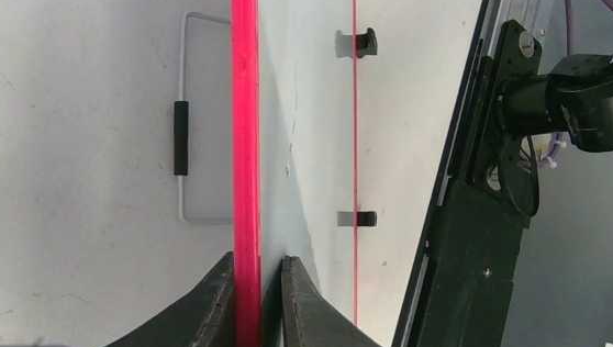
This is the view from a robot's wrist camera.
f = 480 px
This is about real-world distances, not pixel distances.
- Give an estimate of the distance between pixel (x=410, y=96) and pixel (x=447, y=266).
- Close to 17.9 cm.
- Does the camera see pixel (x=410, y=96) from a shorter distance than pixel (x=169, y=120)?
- No
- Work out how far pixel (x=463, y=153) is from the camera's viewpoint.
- Looks like 51.2 cm.
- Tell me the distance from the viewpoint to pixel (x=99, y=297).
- The depth is 30.5 cm.
